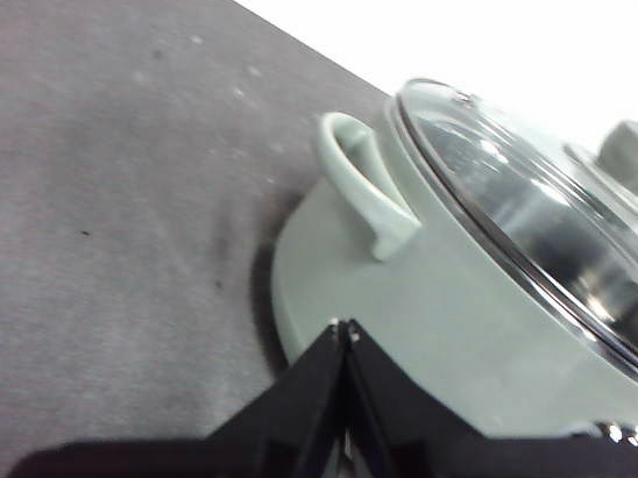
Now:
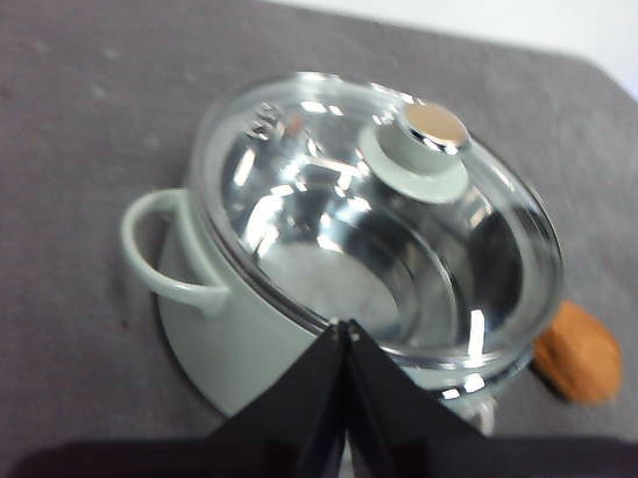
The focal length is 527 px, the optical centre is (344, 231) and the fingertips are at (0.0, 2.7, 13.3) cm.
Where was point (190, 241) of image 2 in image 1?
[379, 168]
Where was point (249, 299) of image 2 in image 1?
[450, 239]
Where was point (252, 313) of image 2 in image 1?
[446, 256]
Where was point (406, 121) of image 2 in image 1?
out of view
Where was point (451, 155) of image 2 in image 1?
out of view
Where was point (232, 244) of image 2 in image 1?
[444, 170]
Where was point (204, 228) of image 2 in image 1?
[405, 153]
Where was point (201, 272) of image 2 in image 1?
[392, 198]
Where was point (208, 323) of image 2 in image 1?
[371, 265]
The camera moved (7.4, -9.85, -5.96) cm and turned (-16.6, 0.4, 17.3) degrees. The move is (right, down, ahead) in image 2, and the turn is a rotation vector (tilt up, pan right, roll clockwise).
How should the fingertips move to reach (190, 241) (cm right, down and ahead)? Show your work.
In image 1: (379, 168)
Lens distortion: small
With the camera's turn undone = (379, 168) rotated by (16.6, -0.4, -17.3) degrees = (332, -3)
Shift in y = -3 - 241 = -244 px
Pixels from centre = -3 - 231 = -234 px
Depth = (focal length * move down - pixels from centre * move ahead) / shift = (527 * (-9.85) - (-234) * (-5.96)) / (-244) = (-5190.95 - 1394.64) / (-244) = -6585.59 / (-244) = 27.0 cm
Right of the camera = (x - centre x) * depth / focal length = (190 - 344) * 27.0 / 527 = -7.9 cm
Down from the camera = (y - centre y) * depth / focal length = (241 - 231) * 27.0 / 527 = 0.5 cm
Offset = (right, down, depth) - fingertips = (-7.9, 0.5, 27.0) - (0.0, 2.7, 13.3) = (-7.9, -2.2, 13.7) cm
Between the fingers? no
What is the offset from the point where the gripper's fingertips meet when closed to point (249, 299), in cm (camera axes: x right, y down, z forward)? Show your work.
In image 1: (450, 239)
Lens distortion: small
With the camera's turn undone = (450, 239) rotated by (16.6, -0.4, -17.3) degrees = (425, 51)
Shift in y = 51 - 299 = -248 px
Pixels from centre = 51 - 231 = -180 px
Depth = (focal length * move down - pixels from centre * move ahead) / shift = (527 * (-9.85) - (-180) * (-5.96)) / (-248) = (-5190.95 - 1072.8) / (-248) = -6263.75 / (-248) = 25.3 cm
Right of the camera = (x - centre x) * depth / focal length = (249 - 344) * 25.3 / 527 = -4.6 cm
Down from the camera = (y - centre y) * depth / focal length = (299 - 231) * 25.3 / 527 = 3.3 cm
Offset = (right, down, depth) - fingertips = (-4.6, 3.3, 25.3) - (0.0, 2.7, 13.3) = (-4.6, 0.6, 12.0) cm
Between the fingers? no
